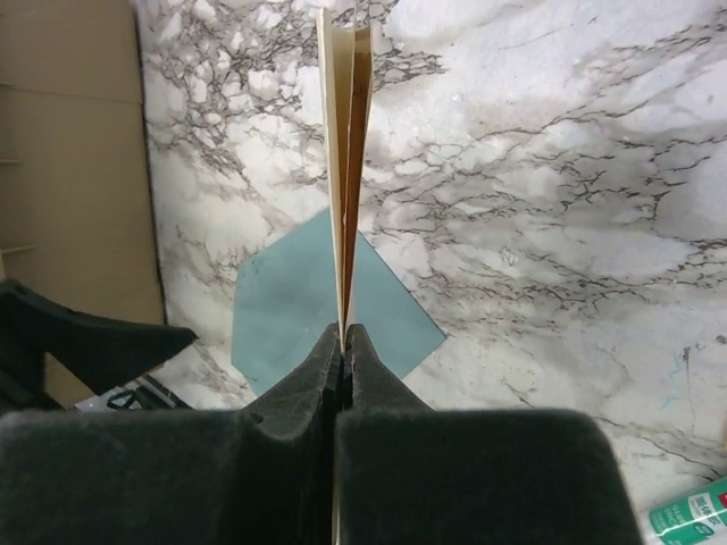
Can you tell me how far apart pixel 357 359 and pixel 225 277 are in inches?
14.33

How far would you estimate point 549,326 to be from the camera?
25.5 centimetres

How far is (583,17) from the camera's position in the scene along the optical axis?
0.217 m

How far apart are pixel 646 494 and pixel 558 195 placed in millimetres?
169

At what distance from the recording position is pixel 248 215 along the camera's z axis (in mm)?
405

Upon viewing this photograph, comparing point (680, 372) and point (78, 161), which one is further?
point (78, 161)

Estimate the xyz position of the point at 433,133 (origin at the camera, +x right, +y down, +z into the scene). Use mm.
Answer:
(41, -89, 277)

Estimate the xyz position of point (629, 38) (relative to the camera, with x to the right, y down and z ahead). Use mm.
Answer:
(123, -112, 206)

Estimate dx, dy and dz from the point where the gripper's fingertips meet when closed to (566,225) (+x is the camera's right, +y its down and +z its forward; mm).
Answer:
(113, -47, 90)

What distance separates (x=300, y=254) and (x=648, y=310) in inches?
9.85

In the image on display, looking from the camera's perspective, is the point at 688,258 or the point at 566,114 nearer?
the point at 688,258

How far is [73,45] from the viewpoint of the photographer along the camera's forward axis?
40.9 centimetres

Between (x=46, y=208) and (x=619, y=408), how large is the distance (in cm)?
48.7

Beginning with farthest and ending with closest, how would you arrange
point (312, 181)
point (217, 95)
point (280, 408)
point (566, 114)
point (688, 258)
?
point (217, 95) > point (312, 181) > point (566, 114) > point (688, 258) > point (280, 408)

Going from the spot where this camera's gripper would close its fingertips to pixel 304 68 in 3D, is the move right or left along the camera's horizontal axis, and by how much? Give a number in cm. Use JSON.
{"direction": "left", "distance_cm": 4.1}

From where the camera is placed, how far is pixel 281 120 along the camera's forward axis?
14.06 inches

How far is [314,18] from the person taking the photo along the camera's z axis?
1.045ft

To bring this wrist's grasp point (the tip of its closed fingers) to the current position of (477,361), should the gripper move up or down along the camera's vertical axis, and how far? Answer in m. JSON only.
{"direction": "down", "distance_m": 0.036}

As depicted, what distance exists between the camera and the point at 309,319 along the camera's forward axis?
1.245 ft

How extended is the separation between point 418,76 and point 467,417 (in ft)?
0.916

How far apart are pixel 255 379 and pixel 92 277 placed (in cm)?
19.9

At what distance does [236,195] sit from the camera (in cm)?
41.0

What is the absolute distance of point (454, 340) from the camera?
294 millimetres

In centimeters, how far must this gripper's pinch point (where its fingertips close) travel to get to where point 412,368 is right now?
18.1

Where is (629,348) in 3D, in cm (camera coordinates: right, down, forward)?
(13.7, 3.8, 23.0)

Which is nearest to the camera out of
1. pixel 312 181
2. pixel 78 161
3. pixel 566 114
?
pixel 566 114

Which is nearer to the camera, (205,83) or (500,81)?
(500,81)
